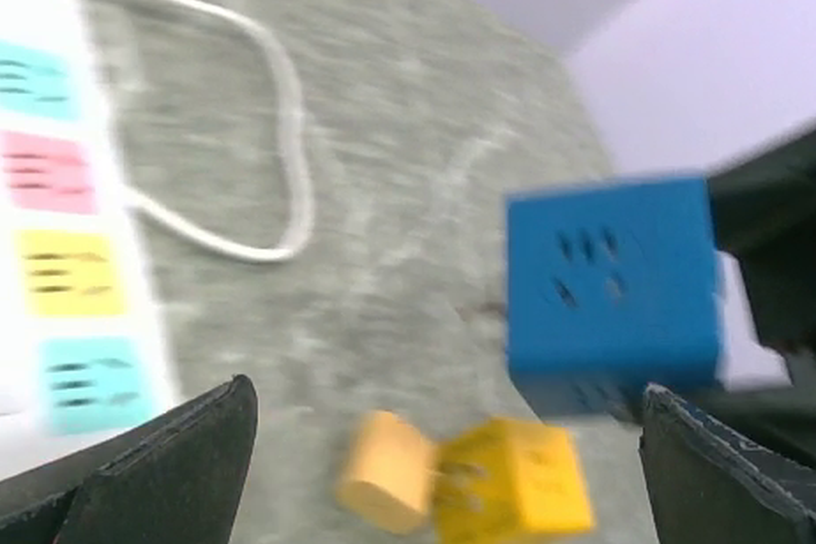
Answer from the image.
**In the camera's view, shifting the gripper which way, right or left, would narrow the sideways gap to the white power strip?**
left

**Packing a shelf left to right in the order shown in the photo, does the white power strip go in before or after the blue cube plug?**
before

**Looking at a transparency of this image from the side where it reads correctly, is the blue cube plug to the right or left?**
right

